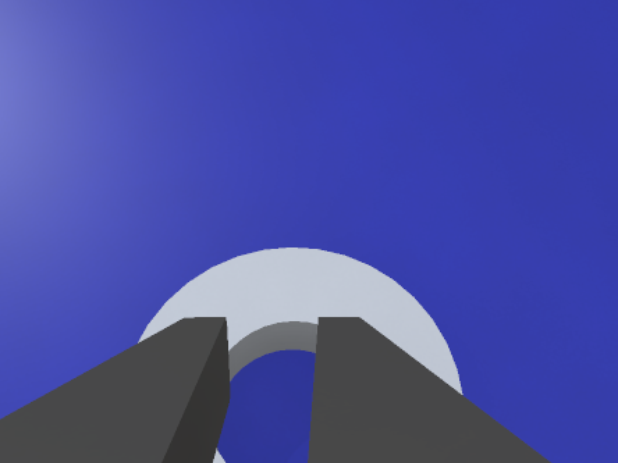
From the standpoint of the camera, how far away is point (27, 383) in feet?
0.49

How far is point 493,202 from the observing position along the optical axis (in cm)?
17.3

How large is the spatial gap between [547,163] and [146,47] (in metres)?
0.11

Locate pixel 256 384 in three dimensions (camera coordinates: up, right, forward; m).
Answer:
(-0.033, -0.011, 0.150)

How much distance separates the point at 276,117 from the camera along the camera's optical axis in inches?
7.11

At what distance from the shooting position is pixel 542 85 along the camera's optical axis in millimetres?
190

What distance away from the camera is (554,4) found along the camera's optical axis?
203 millimetres

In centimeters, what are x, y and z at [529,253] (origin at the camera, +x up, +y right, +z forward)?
(-0.5, 5.3, 16.7)

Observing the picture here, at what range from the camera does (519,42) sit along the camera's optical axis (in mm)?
196

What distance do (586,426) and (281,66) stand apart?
0.12 meters

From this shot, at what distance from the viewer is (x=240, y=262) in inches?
5.58

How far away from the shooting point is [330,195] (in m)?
0.17

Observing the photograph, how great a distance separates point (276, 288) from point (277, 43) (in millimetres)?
81

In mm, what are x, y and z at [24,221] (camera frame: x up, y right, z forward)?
(2, -65, 164)

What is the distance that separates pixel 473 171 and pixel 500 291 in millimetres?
32

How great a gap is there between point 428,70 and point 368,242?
5.5cm

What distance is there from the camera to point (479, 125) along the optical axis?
0.599 feet

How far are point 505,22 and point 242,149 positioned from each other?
8.6 cm
